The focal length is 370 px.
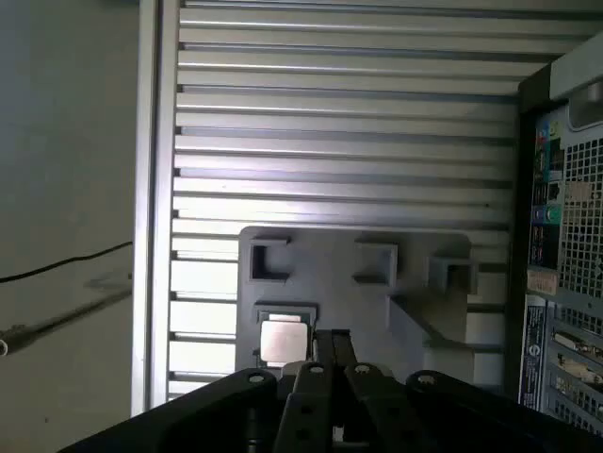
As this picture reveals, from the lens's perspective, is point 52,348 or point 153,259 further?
point 52,348

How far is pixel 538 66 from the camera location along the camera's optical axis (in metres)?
0.344

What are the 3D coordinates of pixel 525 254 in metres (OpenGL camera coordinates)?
(0.202, -0.021, -0.335)

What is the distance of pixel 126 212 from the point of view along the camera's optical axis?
3.948 feet

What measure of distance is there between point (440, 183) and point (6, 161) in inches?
55.37

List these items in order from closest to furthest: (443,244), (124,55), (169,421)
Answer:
(169,421) < (443,244) < (124,55)

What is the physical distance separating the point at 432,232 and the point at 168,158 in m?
0.261

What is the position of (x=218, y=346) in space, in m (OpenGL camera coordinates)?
(-0.082, -0.113, -0.363)

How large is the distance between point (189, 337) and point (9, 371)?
1282 millimetres

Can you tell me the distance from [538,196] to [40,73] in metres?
1.456

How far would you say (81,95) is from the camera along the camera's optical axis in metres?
1.197

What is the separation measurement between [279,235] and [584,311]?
246 millimetres

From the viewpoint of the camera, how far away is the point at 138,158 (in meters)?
0.357

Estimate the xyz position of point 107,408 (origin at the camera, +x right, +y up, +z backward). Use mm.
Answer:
(-651, -592, -1234)

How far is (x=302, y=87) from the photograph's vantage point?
0.351 m

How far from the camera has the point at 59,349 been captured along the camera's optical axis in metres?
1.225

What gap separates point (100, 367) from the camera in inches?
48.21

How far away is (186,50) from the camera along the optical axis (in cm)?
35.3

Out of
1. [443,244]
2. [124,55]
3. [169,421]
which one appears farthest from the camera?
[124,55]

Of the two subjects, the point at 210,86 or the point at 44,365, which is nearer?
the point at 210,86

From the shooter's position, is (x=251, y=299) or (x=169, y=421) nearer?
(x=169, y=421)

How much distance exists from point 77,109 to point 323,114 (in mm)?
1166

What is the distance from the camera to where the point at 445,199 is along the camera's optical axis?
13.90 inches
